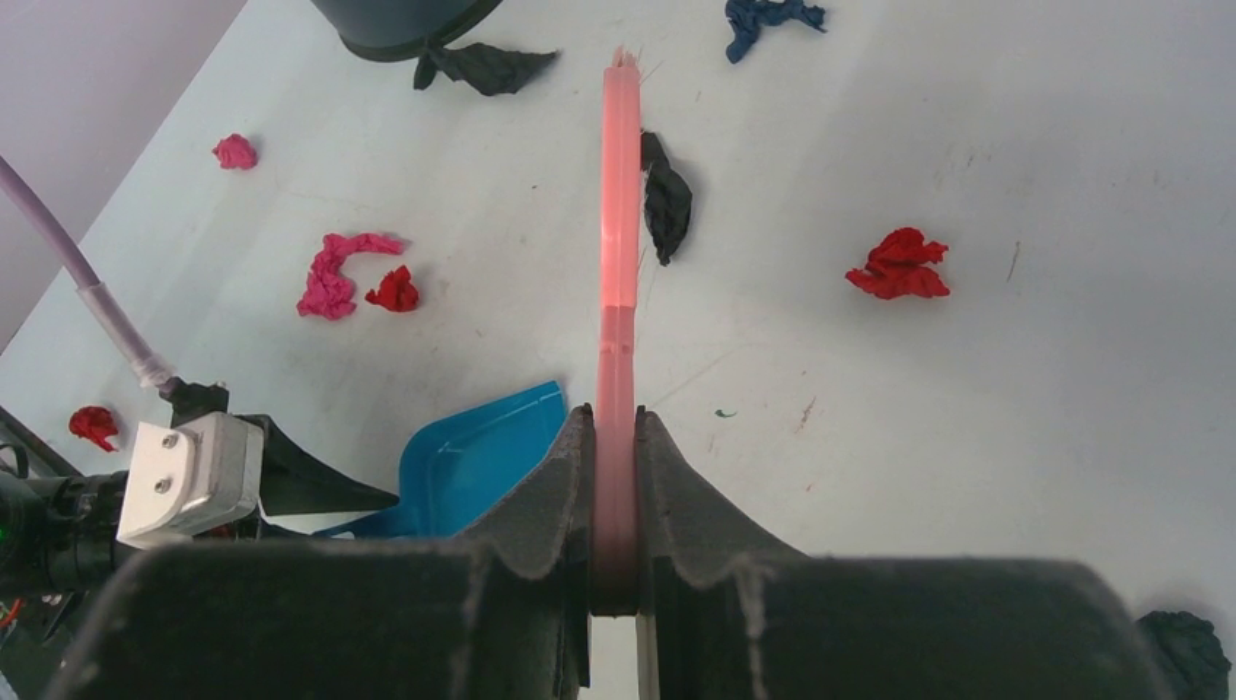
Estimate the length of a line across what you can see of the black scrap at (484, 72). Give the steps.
True span ≈ 4.1 cm
Endpoints: (483, 93), (487, 46)
Apparent span = √((487 − 483)² + (93 − 46)²) = 47 px
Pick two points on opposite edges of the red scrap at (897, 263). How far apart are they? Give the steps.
True span ≈ 4.0 cm
Endpoints: (897, 229), (897, 296)
Apparent span = 296 − 229 = 67 px
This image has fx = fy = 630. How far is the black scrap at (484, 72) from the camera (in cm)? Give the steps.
Distance from the camera = focal length × true span ÷ apparent span = 630 × 4.1 ÷ 47 = 55.0 cm
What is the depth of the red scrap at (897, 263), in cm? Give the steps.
Distance from the camera = focal length × true span ÷ apparent span = 630 × 4.0 ÷ 67 = 37.6 cm
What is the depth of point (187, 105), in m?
0.708
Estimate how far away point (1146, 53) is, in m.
0.359
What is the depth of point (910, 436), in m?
0.329
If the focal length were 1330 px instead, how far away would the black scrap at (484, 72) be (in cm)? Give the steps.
Distance from the camera = focal length × true span ÷ apparent span = 1330 × 4.1 ÷ 47 = 116.0 cm
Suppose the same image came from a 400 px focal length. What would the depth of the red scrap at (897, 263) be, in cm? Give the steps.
Distance from the camera = focal length × true span ÷ apparent span = 400 × 4.0 ÷ 67 = 23.9 cm
